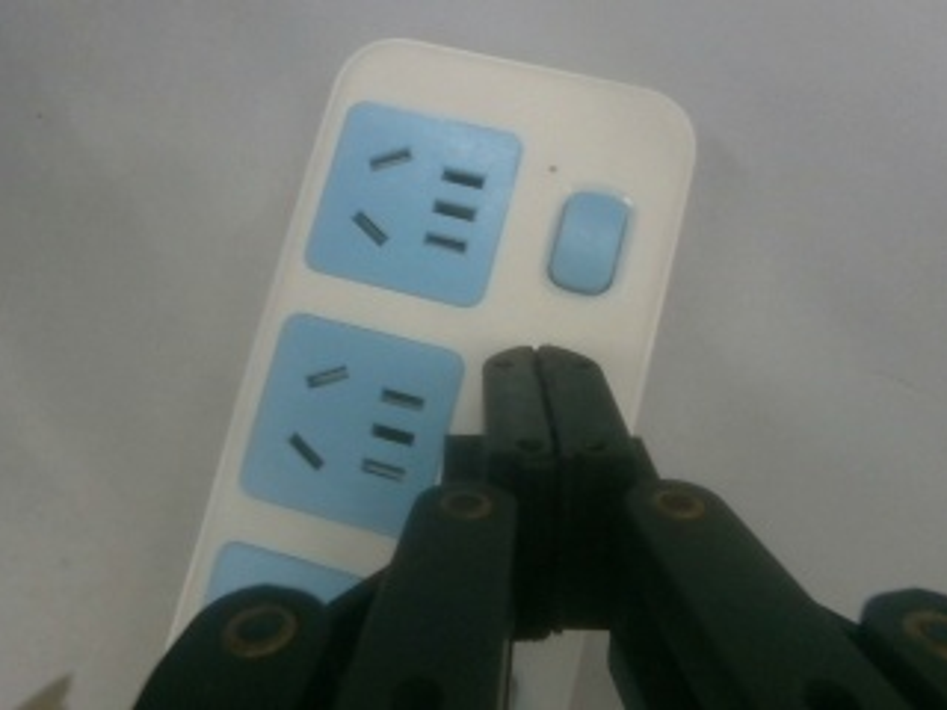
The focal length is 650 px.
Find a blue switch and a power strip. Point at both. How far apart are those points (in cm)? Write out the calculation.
Blue switch: pixel (590, 229), depth ≈ 10.9 cm
Power strip: pixel (486, 226), depth ≈ 11.4 cm
Gap in the image plane ≈ 1.8 cm
Depth gap = 11.4 - 10.9 = 0.5 cm
Total distance = sqrt(gap in the image plane^2 + depth gap^2) = sqrt(1.8^2 + 0.5^2) = 1.9 cm
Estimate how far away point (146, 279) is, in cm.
15.1
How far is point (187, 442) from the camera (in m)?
0.146
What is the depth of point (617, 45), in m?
0.151
